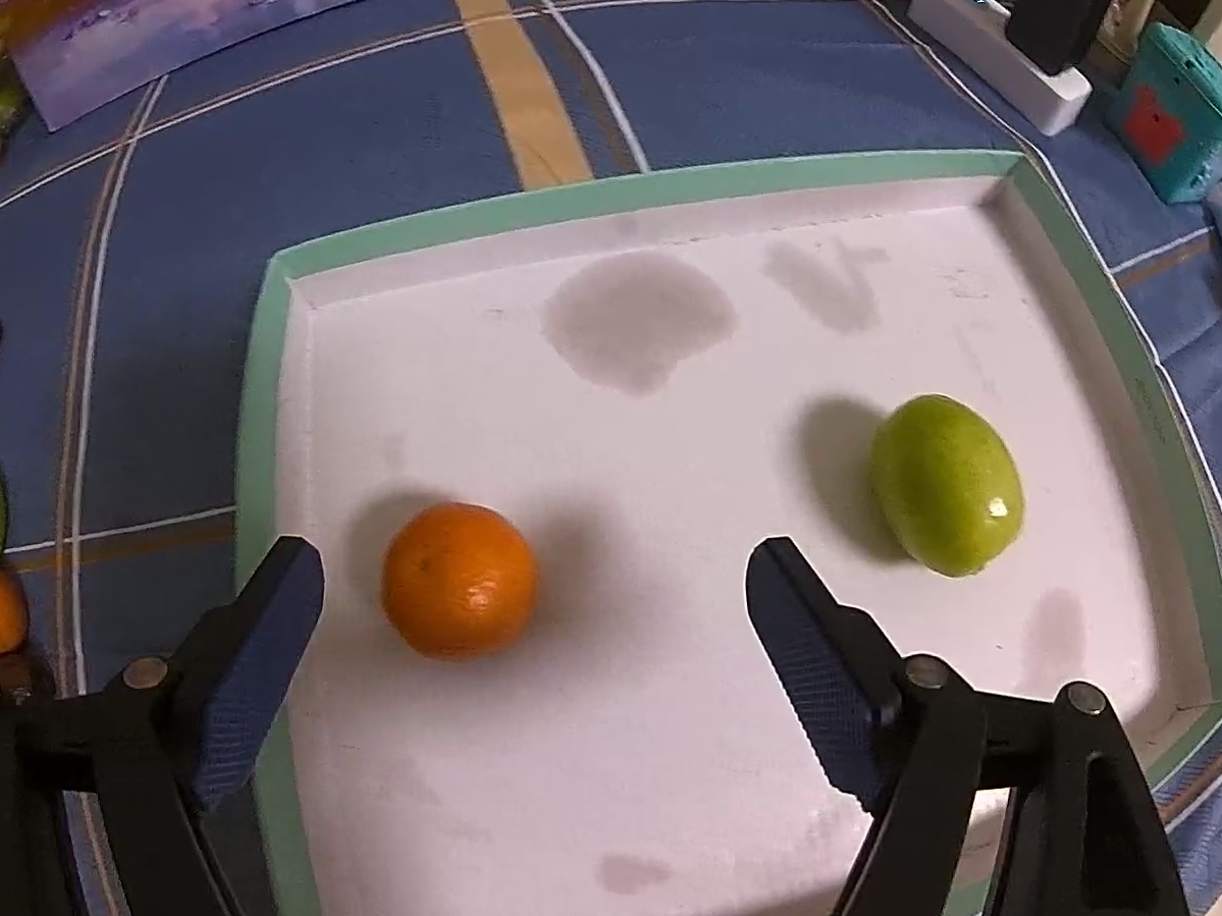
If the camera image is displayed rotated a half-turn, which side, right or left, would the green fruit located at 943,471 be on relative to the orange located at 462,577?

Left

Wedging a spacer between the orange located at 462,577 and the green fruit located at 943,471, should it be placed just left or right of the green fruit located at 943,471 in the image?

Left

